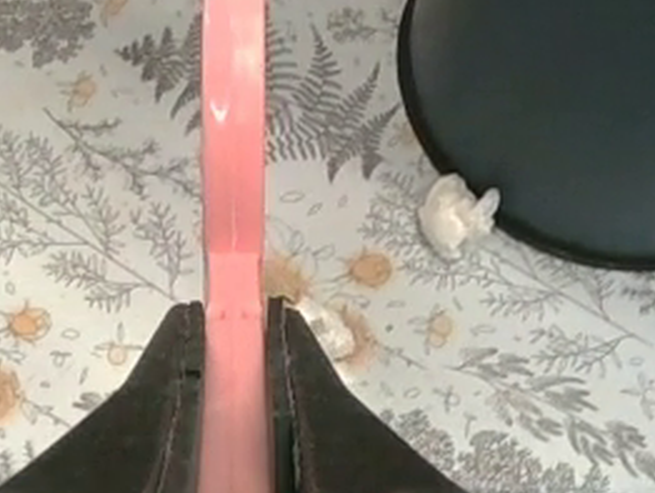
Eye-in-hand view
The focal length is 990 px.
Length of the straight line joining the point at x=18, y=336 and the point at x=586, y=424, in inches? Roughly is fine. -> 11 in
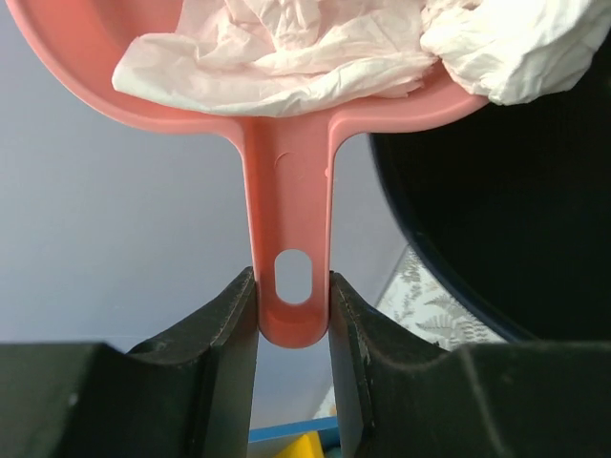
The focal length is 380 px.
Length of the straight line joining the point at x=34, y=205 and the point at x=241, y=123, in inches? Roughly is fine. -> 12 in
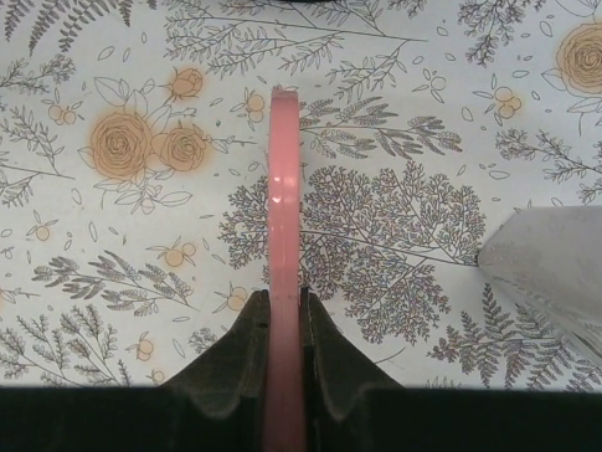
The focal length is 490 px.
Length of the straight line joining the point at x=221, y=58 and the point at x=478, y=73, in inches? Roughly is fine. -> 6 in
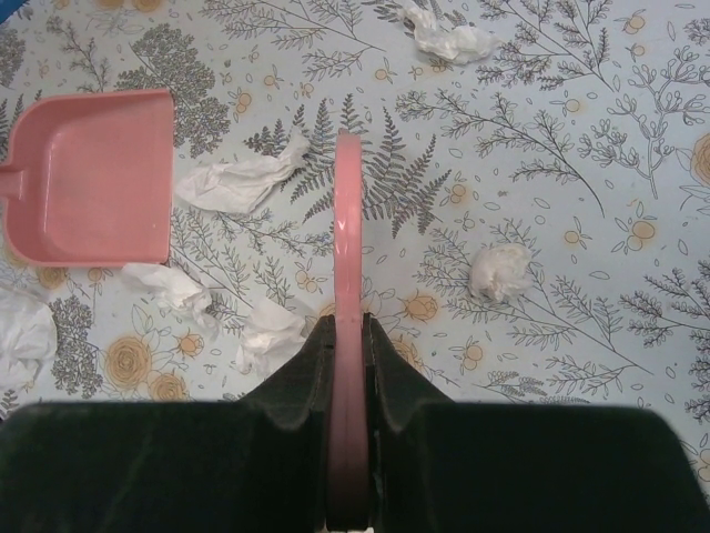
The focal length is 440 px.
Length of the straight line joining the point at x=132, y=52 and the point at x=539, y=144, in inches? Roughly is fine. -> 13 in
